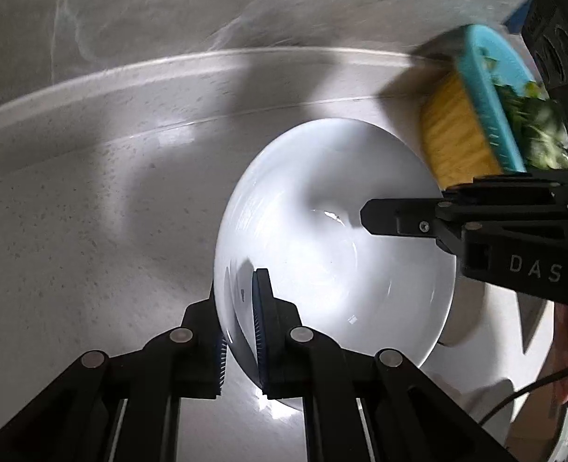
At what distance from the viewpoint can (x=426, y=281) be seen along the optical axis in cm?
15.9

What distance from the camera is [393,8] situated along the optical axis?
0.20 meters

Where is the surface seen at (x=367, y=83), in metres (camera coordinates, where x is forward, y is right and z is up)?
(0.299, 0.104, 0.169)

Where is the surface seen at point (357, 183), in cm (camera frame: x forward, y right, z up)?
(15.8, 4.2, 2.6)

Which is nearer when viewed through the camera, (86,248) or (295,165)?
(295,165)

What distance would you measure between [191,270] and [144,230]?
4.5cm

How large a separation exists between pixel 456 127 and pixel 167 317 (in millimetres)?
349

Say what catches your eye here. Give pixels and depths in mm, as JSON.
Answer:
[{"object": "round table", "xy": [39, 233], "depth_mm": 157}, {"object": "basket", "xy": [479, 111], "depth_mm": 235}, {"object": "bowl", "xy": [337, 233], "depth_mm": 168}]

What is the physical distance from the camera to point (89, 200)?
17.9 cm

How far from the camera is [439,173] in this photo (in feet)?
1.08

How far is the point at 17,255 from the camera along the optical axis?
145 mm

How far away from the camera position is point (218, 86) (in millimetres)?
205

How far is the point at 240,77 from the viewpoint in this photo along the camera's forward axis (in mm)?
207

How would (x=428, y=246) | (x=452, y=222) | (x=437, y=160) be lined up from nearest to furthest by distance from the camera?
(x=452, y=222) < (x=428, y=246) < (x=437, y=160)

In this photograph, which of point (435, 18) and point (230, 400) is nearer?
point (230, 400)

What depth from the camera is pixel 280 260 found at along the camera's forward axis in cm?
15.1

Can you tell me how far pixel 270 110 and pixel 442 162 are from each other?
8.79 inches

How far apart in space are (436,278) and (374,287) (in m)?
0.04
